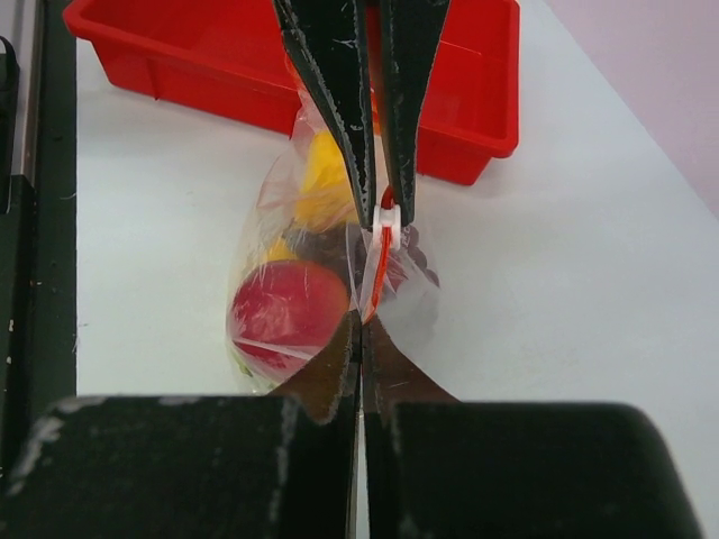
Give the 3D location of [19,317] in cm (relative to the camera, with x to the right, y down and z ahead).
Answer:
(-26.6, 3.7, 34.0)

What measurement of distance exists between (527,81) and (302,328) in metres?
0.515

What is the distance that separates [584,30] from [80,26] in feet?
2.080

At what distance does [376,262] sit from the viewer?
174 millimetres

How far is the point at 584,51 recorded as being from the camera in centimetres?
65.5

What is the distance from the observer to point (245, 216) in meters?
0.418

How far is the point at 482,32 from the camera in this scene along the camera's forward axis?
1.927 feet

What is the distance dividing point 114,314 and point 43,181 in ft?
0.557

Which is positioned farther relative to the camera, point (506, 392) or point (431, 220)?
point (431, 220)

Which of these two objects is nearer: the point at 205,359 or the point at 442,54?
the point at 205,359

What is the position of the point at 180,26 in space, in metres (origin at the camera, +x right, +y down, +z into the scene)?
(-0.220, -0.285, 0.526)

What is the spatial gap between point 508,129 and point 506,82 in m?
0.079

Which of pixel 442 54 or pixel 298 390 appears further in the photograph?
pixel 442 54

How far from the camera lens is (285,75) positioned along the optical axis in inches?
20.16

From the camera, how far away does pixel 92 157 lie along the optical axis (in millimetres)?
422

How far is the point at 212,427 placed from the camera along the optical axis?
36mm

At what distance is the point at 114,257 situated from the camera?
1.229 ft
